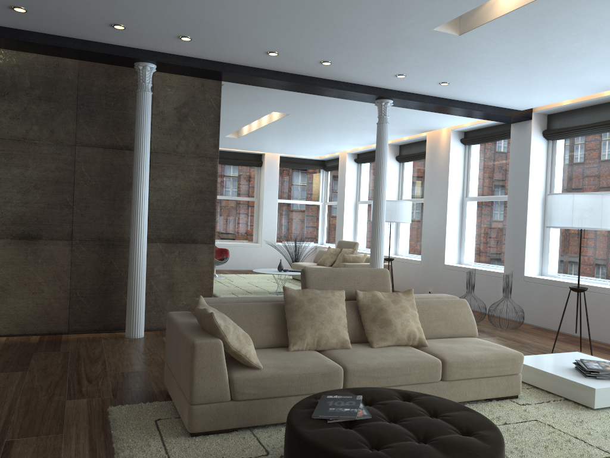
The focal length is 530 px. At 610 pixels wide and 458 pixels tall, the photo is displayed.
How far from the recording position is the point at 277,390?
327 cm

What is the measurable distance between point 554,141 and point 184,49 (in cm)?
531

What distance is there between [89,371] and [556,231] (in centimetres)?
627

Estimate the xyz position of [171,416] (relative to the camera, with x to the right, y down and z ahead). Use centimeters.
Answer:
(-85, 120, 339)

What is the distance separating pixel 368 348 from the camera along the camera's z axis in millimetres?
3909

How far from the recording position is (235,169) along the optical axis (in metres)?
13.6

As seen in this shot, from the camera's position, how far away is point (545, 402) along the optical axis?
4.02 m

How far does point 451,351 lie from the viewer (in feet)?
13.0

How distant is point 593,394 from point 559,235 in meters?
3.98

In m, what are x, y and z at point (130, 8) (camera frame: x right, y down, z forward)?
(-1.44, -1.81, 4.35)

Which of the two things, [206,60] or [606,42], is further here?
[206,60]

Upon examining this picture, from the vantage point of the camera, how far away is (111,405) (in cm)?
353

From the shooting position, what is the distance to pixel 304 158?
14.2 meters

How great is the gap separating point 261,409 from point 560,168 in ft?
19.9

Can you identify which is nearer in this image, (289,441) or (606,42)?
(289,441)

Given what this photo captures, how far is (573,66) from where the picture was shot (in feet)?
17.5

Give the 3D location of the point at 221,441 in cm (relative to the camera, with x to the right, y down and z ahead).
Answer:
(-48, 123, 305)

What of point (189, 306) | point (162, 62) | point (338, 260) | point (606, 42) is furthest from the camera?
point (338, 260)

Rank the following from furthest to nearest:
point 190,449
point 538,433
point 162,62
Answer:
point 162,62, point 538,433, point 190,449

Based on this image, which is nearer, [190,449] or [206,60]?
[190,449]

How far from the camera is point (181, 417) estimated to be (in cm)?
325

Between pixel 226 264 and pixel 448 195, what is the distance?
6.19 meters

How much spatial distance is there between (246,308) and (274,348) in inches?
14.0
